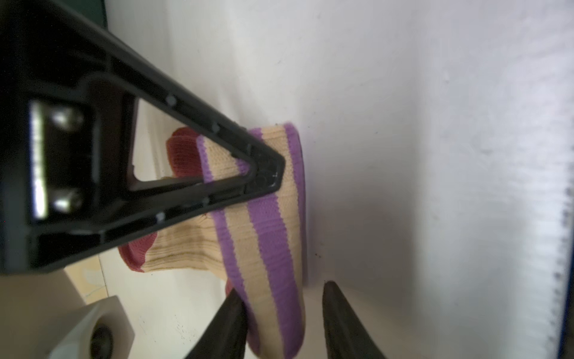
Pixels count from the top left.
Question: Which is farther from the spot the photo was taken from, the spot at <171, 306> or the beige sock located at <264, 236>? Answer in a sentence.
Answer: Measured from the camera, the farther of the spot at <171, 306> and the beige sock located at <264, 236> is the spot at <171, 306>.

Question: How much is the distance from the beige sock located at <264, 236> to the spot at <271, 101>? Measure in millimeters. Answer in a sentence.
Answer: The straight-line distance between the beige sock located at <264, 236> and the spot at <271, 101> is 63 millimeters.

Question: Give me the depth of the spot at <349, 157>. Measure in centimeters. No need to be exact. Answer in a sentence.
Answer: From the lens, the spot at <349, 157> is about 9 centimeters away.

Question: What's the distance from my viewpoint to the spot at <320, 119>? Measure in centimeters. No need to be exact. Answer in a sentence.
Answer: Relative to the camera, the spot at <320, 119> sits at a depth of 9 centimeters.

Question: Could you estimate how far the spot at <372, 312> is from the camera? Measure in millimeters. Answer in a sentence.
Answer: In this image, the depth of the spot at <372, 312> is roughly 94 millimeters.

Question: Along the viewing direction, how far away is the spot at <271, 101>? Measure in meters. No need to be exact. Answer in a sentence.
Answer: The spot at <271, 101> is at a depth of 0.10 meters.

